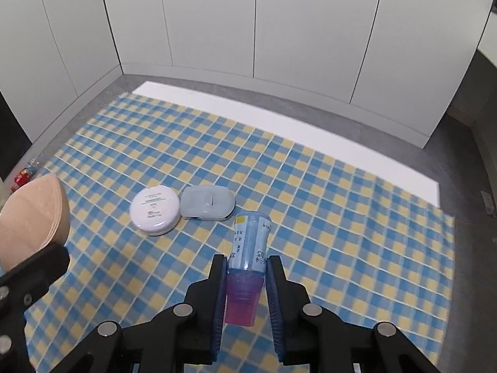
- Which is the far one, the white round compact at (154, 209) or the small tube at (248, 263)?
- That would be the white round compact.
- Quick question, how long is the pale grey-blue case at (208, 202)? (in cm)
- About 5.8 cm.
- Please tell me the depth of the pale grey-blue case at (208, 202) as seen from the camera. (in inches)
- Close to 10.1 in.
